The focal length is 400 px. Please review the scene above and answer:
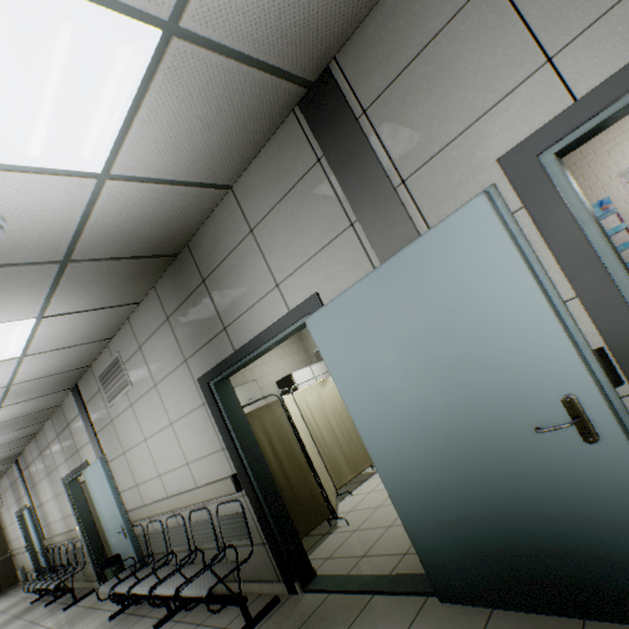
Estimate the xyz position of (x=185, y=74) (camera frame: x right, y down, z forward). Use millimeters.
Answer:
(-656, -1214, 2070)

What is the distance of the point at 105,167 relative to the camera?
2.42 m

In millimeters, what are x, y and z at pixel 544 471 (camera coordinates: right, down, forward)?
(1094, 747, 1873)

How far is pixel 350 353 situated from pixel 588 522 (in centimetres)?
147

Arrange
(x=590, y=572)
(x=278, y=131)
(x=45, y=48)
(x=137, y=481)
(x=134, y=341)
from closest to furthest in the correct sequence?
(x=45, y=48) → (x=590, y=572) → (x=278, y=131) → (x=134, y=341) → (x=137, y=481)

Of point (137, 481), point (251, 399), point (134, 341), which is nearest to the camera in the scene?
point (134, 341)

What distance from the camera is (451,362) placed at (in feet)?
6.90

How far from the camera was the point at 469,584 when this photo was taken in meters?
2.30

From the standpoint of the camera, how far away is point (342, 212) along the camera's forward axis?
8.50ft

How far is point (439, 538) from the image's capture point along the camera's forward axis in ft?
7.81

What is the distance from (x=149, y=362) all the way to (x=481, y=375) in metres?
3.83

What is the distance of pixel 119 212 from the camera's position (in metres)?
2.85

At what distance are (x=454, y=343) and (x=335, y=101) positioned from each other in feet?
5.29

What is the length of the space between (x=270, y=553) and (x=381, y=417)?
222cm

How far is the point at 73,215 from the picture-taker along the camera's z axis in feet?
8.70

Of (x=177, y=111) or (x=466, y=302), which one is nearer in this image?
(x=466, y=302)

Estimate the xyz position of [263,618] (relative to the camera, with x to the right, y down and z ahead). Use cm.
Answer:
(-44, 265, 338)

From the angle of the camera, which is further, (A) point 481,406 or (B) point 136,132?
(B) point 136,132

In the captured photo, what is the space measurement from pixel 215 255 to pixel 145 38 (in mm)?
1839

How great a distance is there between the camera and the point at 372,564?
3.42m

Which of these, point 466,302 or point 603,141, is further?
point 603,141

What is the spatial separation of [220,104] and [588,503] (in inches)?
110

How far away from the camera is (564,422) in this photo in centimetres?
177
